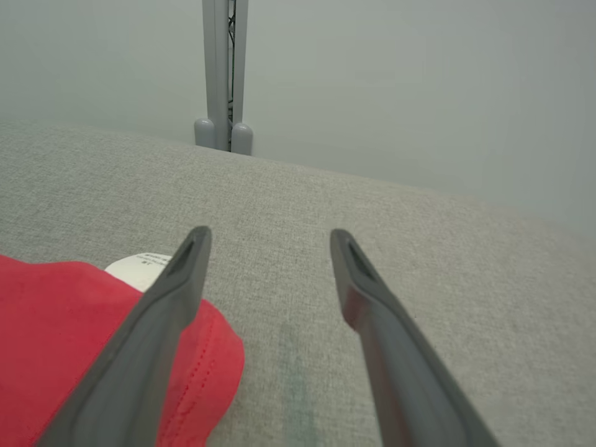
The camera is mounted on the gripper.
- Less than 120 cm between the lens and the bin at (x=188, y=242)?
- I can't find the bin in this picture.
- Give me the direct distance from the point at (x=7, y=49) to the point at (x=234, y=55).
- 42.4 cm.
- The point at (x=381, y=363) and the grey post at (x=222, y=75): which is further from the camera?
- The grey post at (x=222, y=75).
